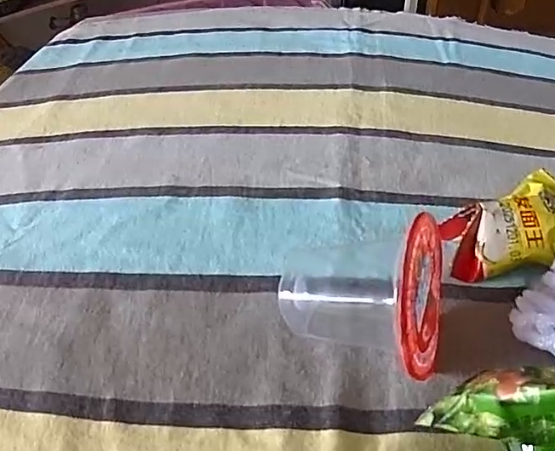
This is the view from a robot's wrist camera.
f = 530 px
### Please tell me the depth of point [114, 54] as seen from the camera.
35.9 centimeters

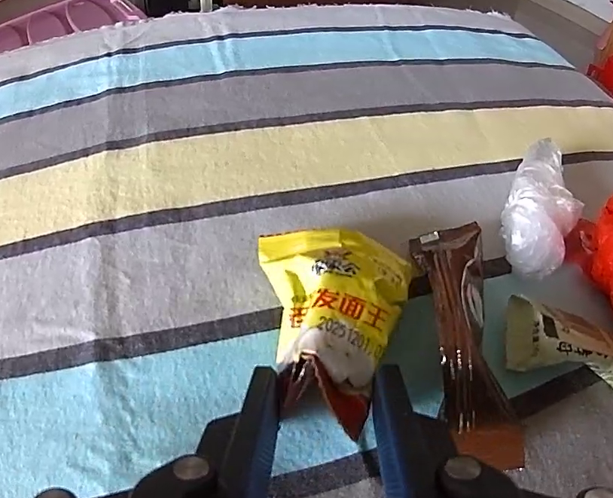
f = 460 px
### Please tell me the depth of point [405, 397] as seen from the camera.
10.0 centimeters

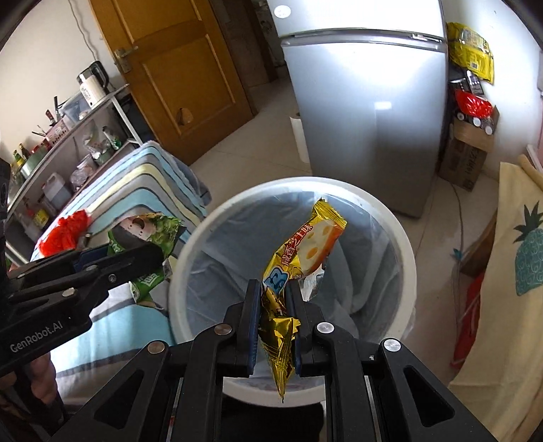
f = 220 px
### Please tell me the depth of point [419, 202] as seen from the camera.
61.3 centimeters

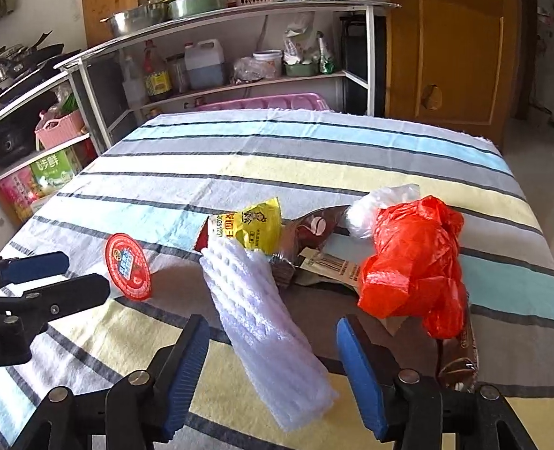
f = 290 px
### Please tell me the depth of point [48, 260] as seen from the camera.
16.9 centimeters

